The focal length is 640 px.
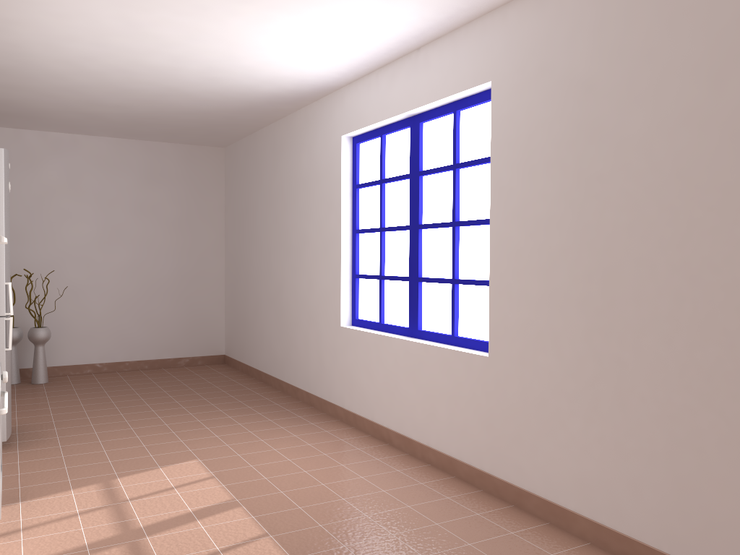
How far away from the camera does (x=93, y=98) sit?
5.16 metres

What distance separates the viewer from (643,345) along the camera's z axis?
2.53m

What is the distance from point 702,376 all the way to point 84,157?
20.5ft

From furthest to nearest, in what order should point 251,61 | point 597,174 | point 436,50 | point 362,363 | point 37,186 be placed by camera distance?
point 37,186 → point 362,363 → point 251,61 → point 436,50 → point 597,174

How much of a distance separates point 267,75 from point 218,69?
0.33 metres

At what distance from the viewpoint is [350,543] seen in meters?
2.74

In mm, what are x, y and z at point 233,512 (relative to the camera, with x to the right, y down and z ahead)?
(-657, 1125, 3073)

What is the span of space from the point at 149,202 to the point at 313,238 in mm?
2673

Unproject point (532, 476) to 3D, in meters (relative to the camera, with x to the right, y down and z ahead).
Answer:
(0.78, 0.96, 3.08)

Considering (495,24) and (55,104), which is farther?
(55,104)

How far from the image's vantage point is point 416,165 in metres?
4.10

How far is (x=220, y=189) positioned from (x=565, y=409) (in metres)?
5.45

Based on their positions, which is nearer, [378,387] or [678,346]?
[678,346]

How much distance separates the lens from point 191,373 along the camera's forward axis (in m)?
6.76

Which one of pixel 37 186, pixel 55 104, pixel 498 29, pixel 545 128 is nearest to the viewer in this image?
pixel 545 128

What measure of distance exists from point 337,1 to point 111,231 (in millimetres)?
4554

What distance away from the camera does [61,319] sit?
21.7ft

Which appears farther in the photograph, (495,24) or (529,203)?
(495,24)

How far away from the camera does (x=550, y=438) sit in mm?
2972

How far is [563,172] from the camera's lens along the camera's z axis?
9.48ft

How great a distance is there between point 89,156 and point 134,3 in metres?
3.89

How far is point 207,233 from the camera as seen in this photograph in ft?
24.1

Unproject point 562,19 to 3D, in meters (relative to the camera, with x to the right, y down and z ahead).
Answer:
(0.87, -1.16, 2.88)
